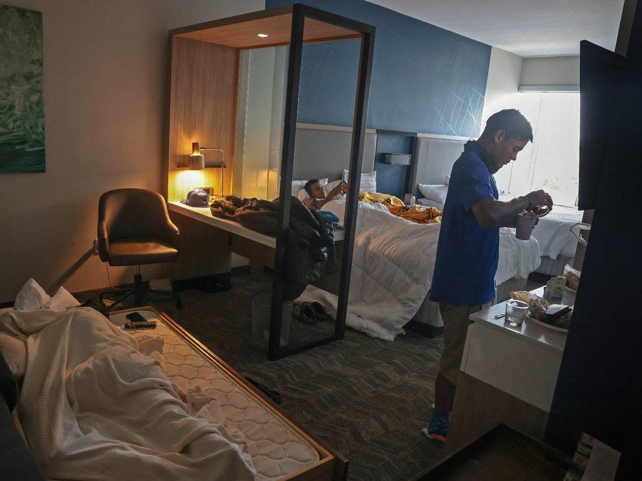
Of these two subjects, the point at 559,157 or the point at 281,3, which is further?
the point at 559,157

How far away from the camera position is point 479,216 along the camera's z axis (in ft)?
6.95

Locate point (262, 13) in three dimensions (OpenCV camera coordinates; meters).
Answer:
(-0.35, -1.35, 3.01)

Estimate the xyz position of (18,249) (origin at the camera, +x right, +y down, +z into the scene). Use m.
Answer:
(-2.14, 0.06, 3.59)

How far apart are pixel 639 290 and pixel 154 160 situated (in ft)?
11.8

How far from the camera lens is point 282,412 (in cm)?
190

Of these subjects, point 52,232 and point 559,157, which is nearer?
point 52,232

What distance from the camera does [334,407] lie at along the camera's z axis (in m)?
2.68

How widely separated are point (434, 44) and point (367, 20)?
136 cm

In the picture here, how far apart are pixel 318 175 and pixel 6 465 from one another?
13.5ft

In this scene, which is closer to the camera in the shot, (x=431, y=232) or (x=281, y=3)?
(x=431, y=232)

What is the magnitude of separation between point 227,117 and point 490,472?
3.62 meters

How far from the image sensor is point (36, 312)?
6.79 ft

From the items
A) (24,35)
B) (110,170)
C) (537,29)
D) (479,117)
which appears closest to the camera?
(24,35)

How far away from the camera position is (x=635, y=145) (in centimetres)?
128

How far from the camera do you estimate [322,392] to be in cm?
281

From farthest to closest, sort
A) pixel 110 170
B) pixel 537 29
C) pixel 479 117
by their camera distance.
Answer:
pixel 479 117
pixel 537 29
pixel 110 170

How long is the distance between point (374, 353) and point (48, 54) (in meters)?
2.98

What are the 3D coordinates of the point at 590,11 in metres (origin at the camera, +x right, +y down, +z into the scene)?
(2.69, -2.30, 5.14)

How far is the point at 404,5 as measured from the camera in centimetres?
538

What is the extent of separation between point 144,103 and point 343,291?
83.5 inches

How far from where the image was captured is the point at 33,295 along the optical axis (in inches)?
87.8

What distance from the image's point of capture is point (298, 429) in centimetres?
179
